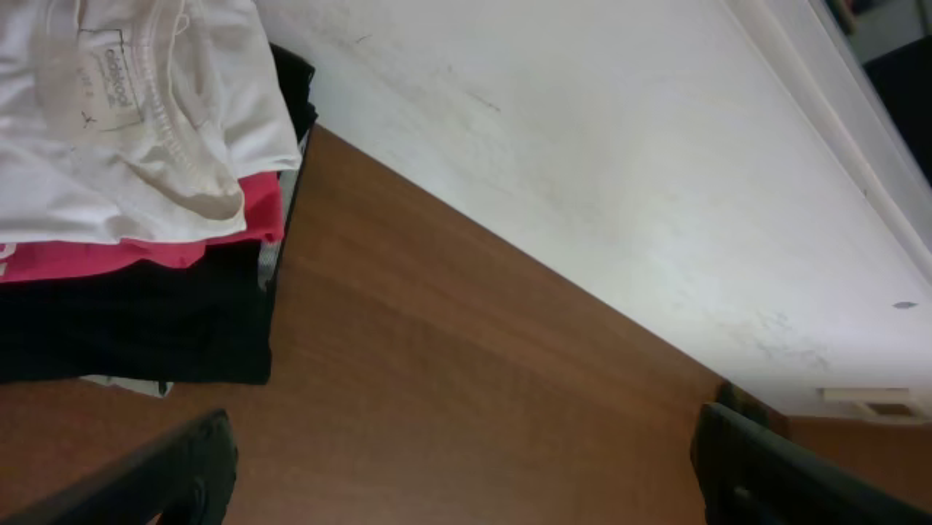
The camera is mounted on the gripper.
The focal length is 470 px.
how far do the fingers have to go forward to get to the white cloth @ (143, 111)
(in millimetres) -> Along where the gripper points, the separation between its tips and the white cloth @ (143, 111) is 225 mm.
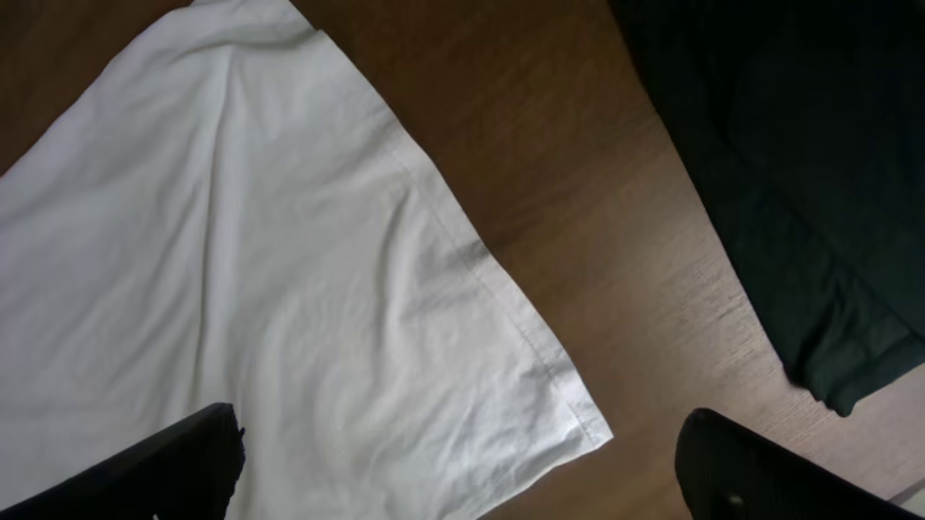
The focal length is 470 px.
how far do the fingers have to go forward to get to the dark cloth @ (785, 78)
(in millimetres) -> Along where the gripper points, the separation between its tips and the dark cloth @ (785, 78) is 275 mm.
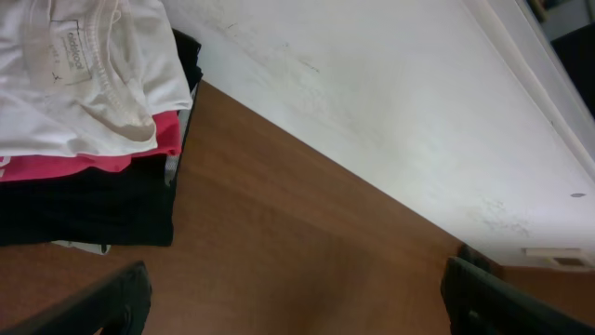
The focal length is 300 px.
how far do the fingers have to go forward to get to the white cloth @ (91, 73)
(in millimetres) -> Along where the gripper points, the separation between its tips and the white cloth @ (91, 73) is 225 mm.
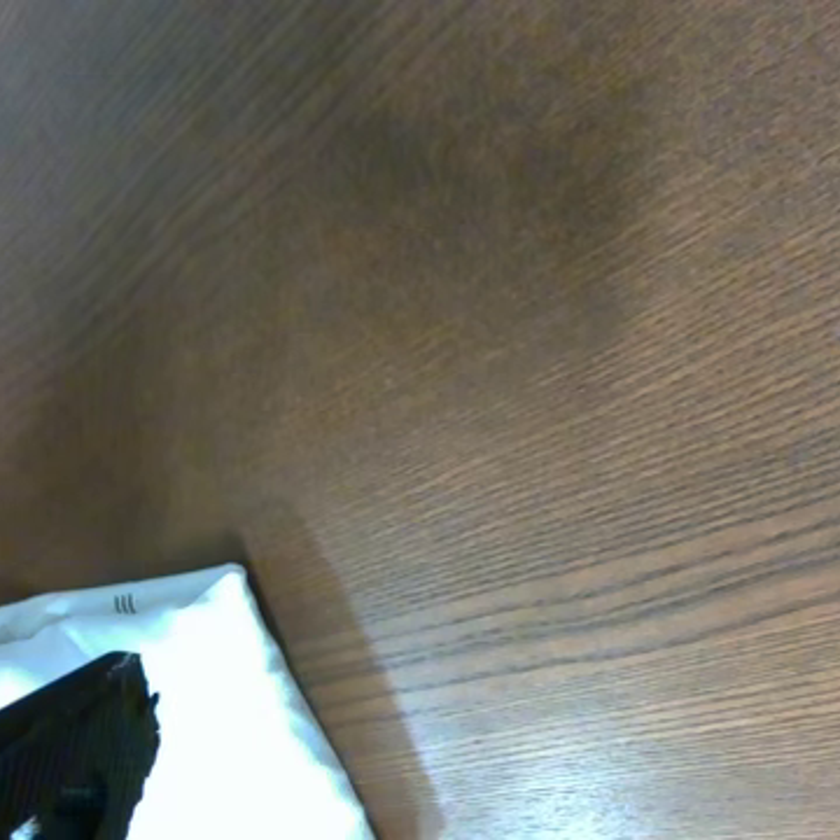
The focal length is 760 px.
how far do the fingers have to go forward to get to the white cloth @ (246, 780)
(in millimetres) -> Along where the gripper points, the separation between its tips and the white cloth @ (246, 780) is 128 mm.
